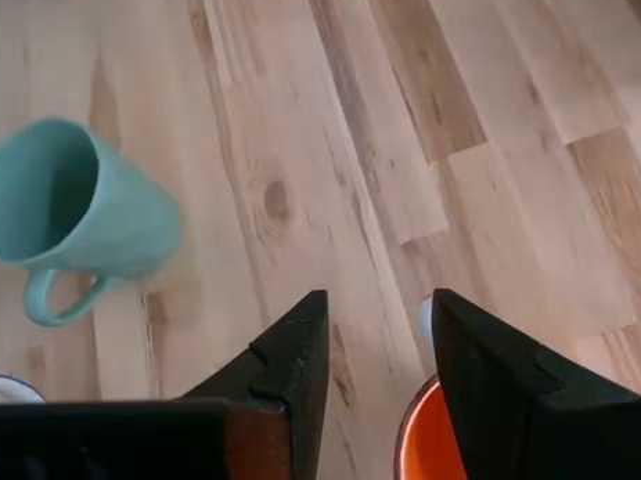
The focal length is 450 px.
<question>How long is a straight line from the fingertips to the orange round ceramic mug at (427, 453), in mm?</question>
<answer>104 mm.</answer>
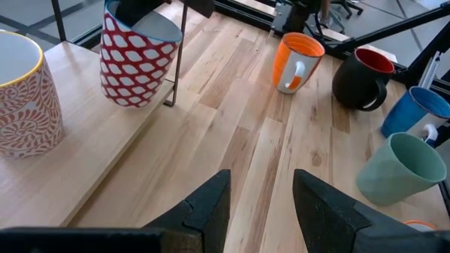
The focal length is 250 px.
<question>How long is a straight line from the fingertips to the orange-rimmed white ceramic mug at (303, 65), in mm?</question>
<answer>385 mm.</answer>
